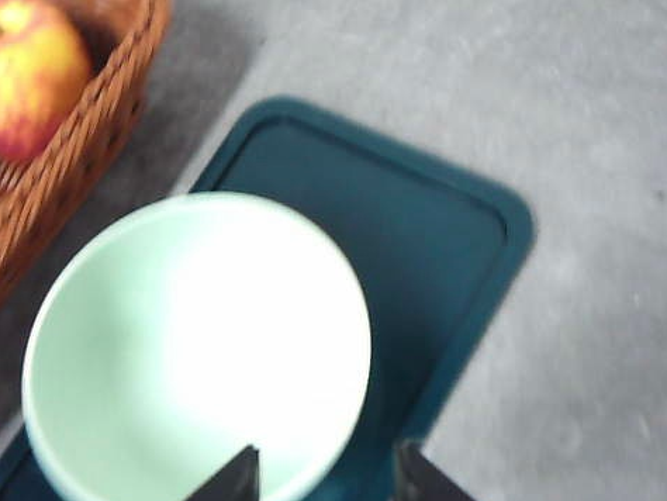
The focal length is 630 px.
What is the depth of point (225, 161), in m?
0.33
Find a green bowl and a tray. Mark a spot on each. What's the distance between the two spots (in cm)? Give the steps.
Green bowl: pixel (201, 334), depth ~ 29.0 cm
Tray: pixel (432, 235), depth ~ 30.5 cm
Difference across the image ~ 11.8 cm
Depth difference = 30.5 - 29.0 = 1.5 cm
Straight-line distance = sqrt(difference across the image**2 + depth difference**2) = sqrt(11.8**2 + 1.5**2) = 11.9 cm
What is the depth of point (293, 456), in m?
0.24
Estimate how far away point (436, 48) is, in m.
0.34
